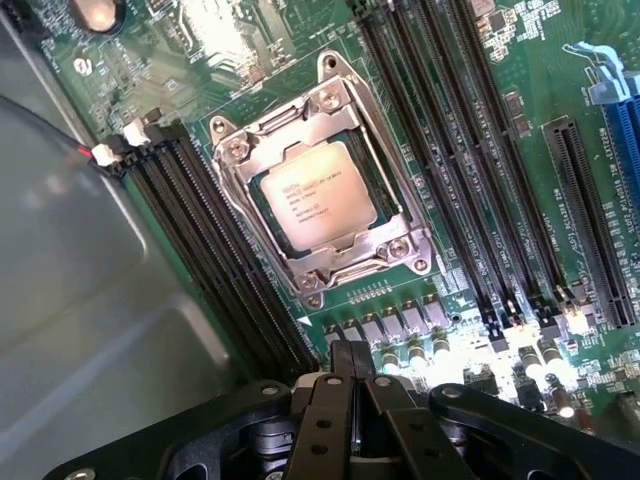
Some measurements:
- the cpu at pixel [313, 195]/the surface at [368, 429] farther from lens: The cpu at pixel [313, 195].
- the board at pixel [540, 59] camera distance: 143 mm.
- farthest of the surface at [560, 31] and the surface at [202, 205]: The surface at [202, 205].
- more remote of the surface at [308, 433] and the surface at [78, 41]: The surface at [78, 41].
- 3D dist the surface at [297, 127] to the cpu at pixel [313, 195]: 29 mm.
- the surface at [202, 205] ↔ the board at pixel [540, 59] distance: 154 mm.
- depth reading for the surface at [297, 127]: 164 mm.
